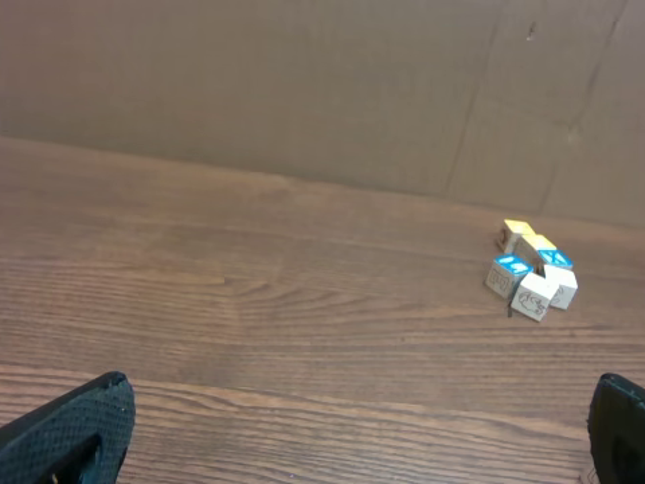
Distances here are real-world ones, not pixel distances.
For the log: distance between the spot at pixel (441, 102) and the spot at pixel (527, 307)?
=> 0.294 m.
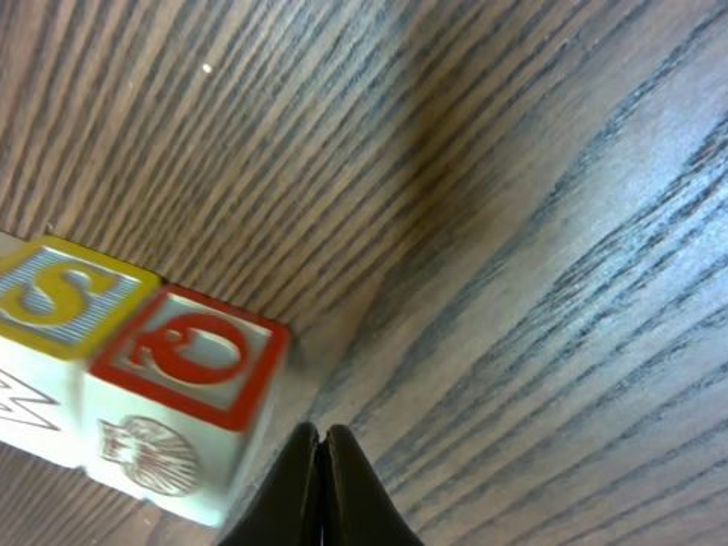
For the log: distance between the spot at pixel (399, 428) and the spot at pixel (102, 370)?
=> 0.065 m.
